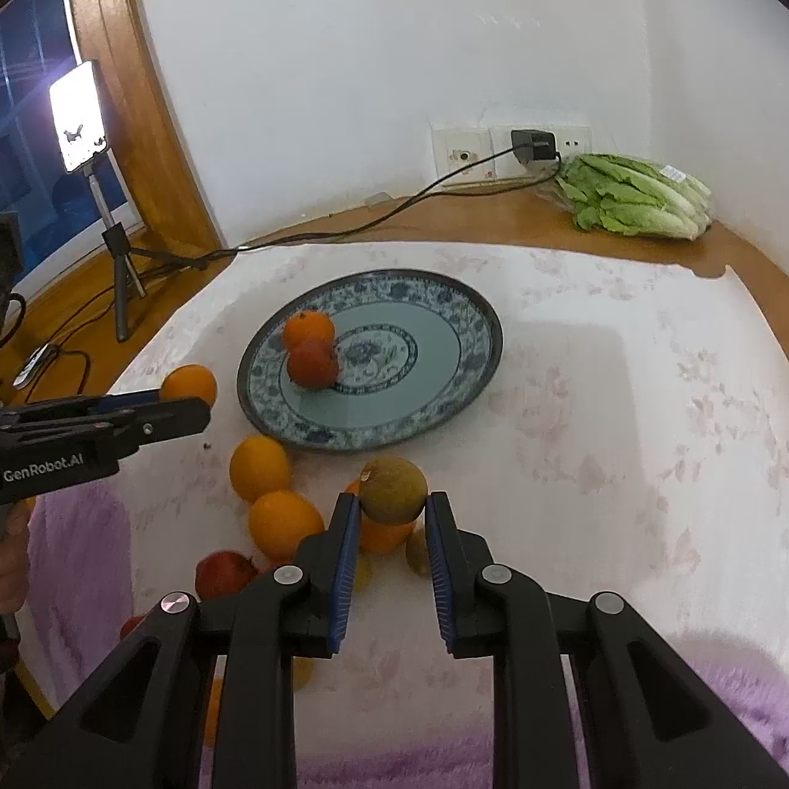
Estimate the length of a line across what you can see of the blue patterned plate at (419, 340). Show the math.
Actual size: about 17.3 cm
Edge pixels: (238, 393), (500, 327)
Size in pixels = sqrt((500 - 238)^2 + (393 - 327)^2) = 270 px
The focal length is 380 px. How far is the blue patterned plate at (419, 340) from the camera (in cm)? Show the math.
Depth = focal length * actual size / size in pixels = 380 * 17.3 / 270 = 24.3 cm
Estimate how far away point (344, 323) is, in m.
0.28
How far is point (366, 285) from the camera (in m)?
0.29
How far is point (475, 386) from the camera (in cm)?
20.0
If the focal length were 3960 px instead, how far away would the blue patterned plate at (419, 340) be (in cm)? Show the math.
Depth = focal length * actual size / size in pixels = 3960 * 17.3 / 270 = 253.7 cm
